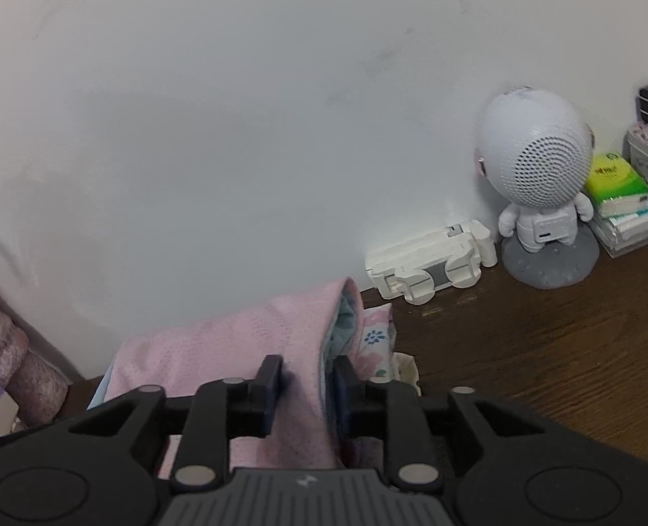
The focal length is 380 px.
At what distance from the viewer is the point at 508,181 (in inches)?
8.50

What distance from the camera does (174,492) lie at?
49 millimetres

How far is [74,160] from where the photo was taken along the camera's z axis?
281mm

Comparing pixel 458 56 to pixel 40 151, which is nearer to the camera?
pixel 458 56

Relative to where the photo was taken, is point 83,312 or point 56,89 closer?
point 56,89

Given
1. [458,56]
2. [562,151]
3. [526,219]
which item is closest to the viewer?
[562,151]

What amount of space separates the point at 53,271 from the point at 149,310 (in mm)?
132

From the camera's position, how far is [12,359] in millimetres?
376

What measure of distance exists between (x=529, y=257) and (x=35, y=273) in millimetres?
518

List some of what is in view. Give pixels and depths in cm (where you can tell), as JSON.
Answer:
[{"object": "white robot-shaped speaker", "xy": [538, 165], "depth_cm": 19.4}, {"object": "white folding stand", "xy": [431, 262], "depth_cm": 28.3}, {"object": "floral fabric", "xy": [374, 334]}]

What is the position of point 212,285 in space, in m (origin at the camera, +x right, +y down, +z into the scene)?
(-0.108, 0.021, 0.360)

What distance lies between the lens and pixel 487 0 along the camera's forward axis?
19.8 cm

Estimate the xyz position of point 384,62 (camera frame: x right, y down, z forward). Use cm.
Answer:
(4.2, -13.7, 23.4)

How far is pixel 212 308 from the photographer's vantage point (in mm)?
378

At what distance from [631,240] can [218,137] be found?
32.4cm

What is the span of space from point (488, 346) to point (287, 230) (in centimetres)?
18.4

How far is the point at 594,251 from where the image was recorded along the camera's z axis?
0.774ft

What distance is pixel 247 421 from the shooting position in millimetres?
86
